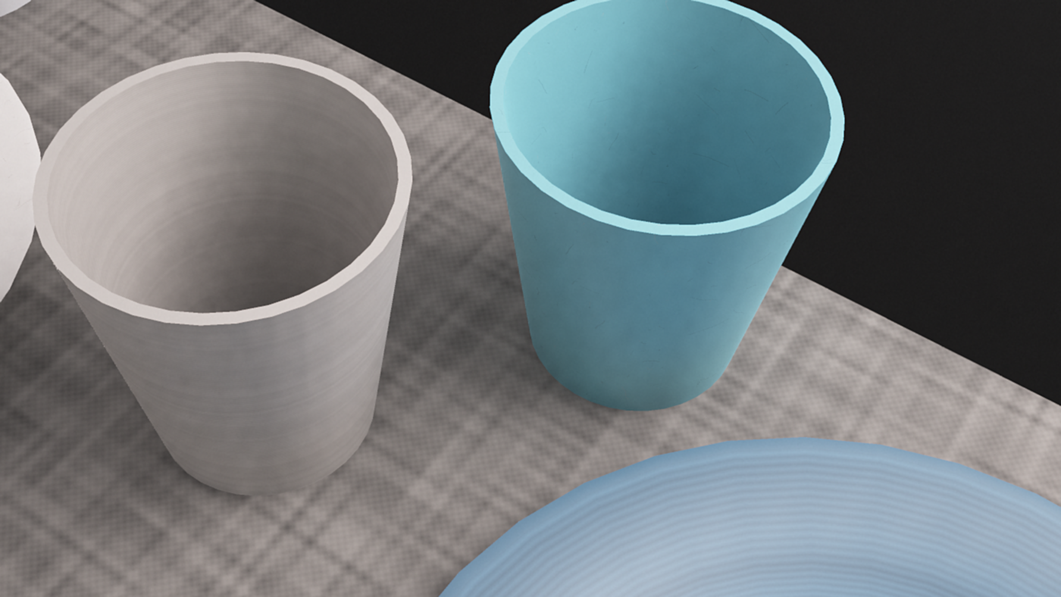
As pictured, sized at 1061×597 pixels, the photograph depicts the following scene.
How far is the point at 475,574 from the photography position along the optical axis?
12.69 inches

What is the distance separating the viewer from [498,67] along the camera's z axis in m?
0.331

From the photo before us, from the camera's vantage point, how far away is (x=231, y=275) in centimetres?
37.0

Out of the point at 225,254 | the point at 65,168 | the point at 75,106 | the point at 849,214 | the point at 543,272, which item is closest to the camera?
the point at 65,168

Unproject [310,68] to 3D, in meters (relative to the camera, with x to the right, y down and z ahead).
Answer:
(-0.051, -0.053, 0.327)

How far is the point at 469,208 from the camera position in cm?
41.7

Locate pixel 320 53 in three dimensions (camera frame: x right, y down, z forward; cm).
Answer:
(-6.8, -8.0, 45.7)

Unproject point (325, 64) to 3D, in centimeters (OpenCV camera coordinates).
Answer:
(-6.6, -7.5, 45.4)

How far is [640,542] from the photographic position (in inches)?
13.15

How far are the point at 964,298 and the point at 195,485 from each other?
0.631m

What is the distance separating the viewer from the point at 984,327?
2.892 ft

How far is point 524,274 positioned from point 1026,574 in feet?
0.460

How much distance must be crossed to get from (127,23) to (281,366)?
20.9 cm

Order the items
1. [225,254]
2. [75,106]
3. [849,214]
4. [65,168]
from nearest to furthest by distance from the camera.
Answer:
1. [65,168]
2. [225,254]
3. [75,106]
4. [849,214]

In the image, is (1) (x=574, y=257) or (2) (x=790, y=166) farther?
(2) (x=790, y=166)

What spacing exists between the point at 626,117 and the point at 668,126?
0.012m

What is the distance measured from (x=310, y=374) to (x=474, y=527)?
0.067 meters

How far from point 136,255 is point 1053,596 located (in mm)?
233

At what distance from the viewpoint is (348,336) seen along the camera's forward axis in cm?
30.7

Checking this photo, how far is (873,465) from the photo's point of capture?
0.346 meters

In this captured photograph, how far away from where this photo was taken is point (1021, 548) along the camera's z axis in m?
0.336

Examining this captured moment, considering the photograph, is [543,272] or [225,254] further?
[225,254]

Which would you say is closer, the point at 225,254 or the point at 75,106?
the point at 225,254
